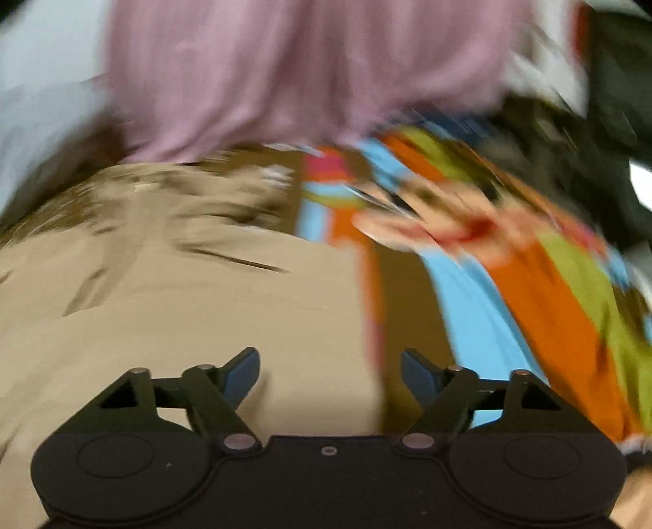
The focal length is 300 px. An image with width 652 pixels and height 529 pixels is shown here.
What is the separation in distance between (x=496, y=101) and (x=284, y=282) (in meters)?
1.18

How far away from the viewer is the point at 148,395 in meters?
0.07

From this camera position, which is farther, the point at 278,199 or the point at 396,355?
the point at 278,199

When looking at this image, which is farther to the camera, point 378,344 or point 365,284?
point 365,284

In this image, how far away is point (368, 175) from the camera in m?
0.64

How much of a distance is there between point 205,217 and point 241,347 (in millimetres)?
229

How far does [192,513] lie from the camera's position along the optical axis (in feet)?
0.11

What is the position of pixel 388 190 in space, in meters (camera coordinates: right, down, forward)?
(0.114, -0.179, 0.576)

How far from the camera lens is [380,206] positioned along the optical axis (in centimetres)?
49.6

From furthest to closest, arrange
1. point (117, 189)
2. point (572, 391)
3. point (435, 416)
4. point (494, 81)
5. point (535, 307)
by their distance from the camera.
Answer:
point (494, 81) > point (117, 189) > point (535, 307) > point (572, 391) > point (435, 416)

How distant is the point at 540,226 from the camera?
13.18 inches

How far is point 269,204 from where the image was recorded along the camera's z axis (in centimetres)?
44.9

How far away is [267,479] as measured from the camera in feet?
0.14

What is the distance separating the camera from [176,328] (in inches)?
9.49

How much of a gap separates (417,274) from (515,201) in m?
0.26

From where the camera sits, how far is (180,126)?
0.72 meters

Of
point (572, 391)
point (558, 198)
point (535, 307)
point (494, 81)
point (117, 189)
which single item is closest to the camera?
point (572, 391)

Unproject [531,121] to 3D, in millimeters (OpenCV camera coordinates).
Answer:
(696, -554, 774)

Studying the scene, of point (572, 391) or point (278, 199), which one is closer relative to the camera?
point (572, 391)

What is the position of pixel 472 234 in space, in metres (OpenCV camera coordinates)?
(0.206, -0.069, 0.405)

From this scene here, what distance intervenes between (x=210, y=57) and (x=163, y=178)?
1.882 ft

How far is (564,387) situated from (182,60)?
1.08 m

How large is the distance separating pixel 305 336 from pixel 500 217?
0.33m
